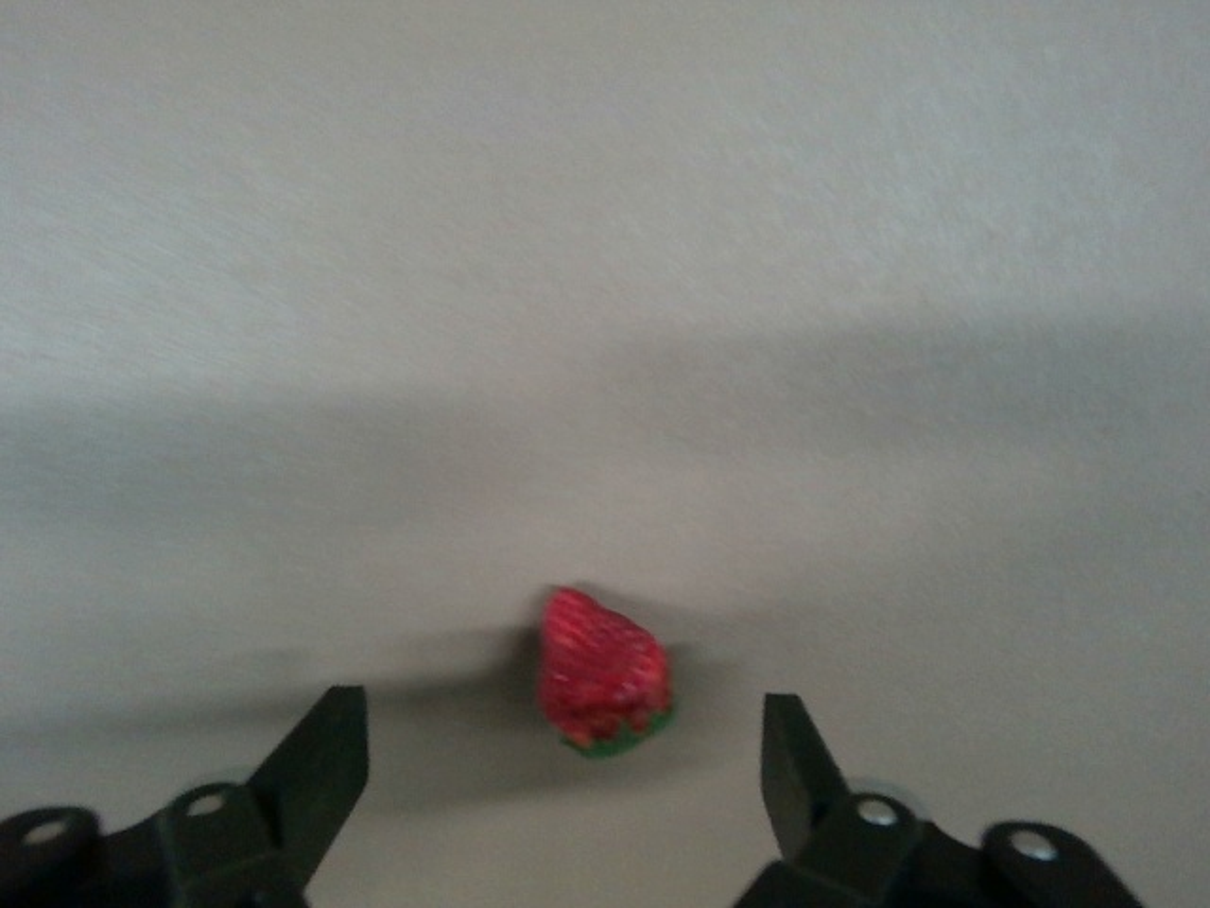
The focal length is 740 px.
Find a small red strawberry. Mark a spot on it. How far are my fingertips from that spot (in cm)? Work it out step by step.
Where the fingertips would meet: pixel (565, 739), depth ~ 16.4 cm
Small red strawberry: pixel (602, 685), depth ~ 16.2 cm
Ahead = object depth - fingertip depth = 16.2 - 16.4 = -0.2 cm
Right of the fingertips ~ 0.8 cm
Down from the fingertips ~ -1.3 cm
Distance = sqrt(ahead**2 + right**2 + down**2) = sqrt((-0.2)**2 + 0.8**2 + (-1.3)**2) = 1.5 cm
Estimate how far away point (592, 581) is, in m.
0.178
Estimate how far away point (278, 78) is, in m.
0.156
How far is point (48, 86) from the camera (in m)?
0.154
